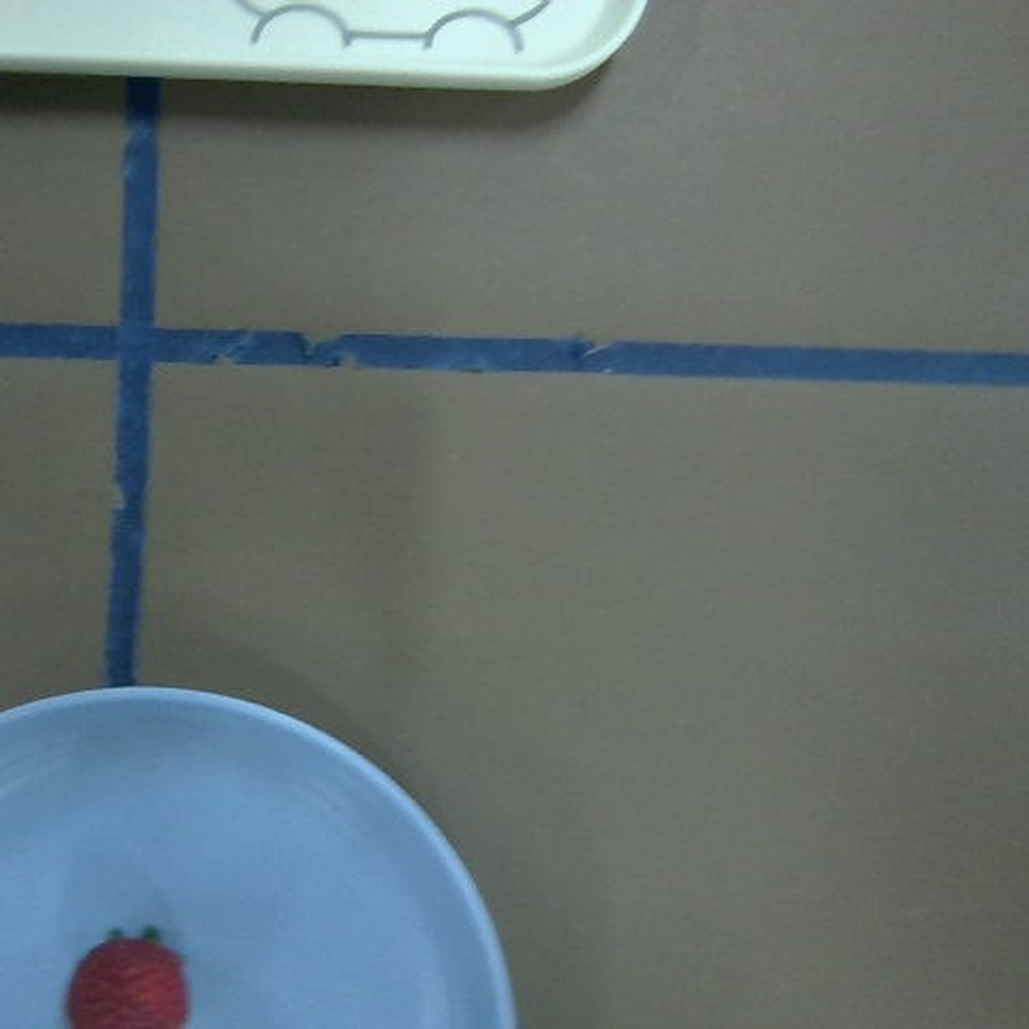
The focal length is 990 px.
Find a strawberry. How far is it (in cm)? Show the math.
Location: (127, 985)
Endpoints: (73, 978), (183, 978)
Size in the image = 183 - 73 = 110 px
Real size ≈ 3.3 cm
Distance from the camera = focal length · real size / size in the image = 990 · 3.3 / 110 = 29.7 cm
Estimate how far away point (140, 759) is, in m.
0.306
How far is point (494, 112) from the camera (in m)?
0.319
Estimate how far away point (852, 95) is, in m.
0.324
